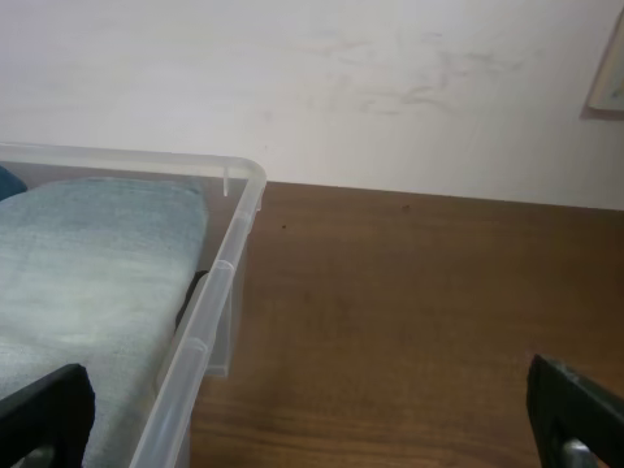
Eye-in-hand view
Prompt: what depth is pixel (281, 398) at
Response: 11.7 inches

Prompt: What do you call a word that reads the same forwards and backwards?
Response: A palindrome

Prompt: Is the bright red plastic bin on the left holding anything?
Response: The bin is clear rather than red, and it holds folded-looking fabric.

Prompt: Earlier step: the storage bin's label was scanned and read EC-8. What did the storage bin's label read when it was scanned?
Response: EC-8

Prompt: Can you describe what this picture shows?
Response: A clear plastic bin holding light blue fabric sits on a brown wooden surface against a white wall, with dark gripper fingers at the lower corners.

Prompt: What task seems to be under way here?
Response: The gripper seems to be handling cloth items in or near the bin, though it isn't holding any right now.

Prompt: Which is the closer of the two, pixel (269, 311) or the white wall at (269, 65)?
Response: pixel (269, 311)

